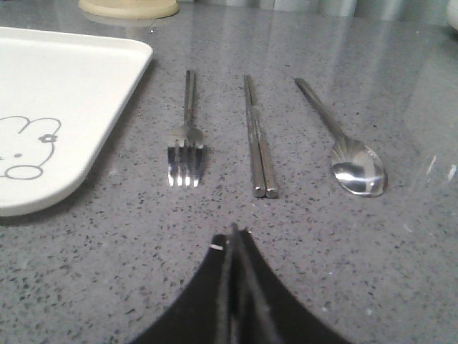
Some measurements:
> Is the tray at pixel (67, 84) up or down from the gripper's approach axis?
up
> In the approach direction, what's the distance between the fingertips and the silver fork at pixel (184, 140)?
13 cm
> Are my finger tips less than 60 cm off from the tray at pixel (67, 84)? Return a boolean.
true
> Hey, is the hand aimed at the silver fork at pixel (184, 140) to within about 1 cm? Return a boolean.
false
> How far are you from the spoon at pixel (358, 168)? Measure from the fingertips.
15 cm
